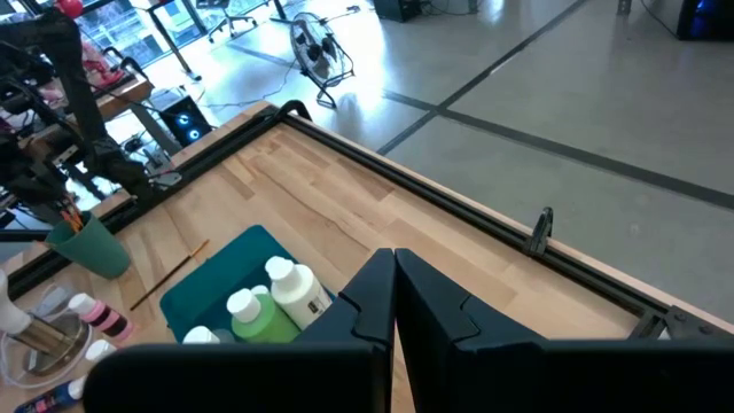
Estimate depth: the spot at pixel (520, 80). 2.30 meters
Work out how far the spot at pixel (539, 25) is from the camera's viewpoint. 2.71 meters
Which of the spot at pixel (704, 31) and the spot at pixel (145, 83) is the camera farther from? the spot at pixel (704, 31)
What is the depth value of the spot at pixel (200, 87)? 3.80 meters
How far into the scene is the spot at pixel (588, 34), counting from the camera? 2.44 meters
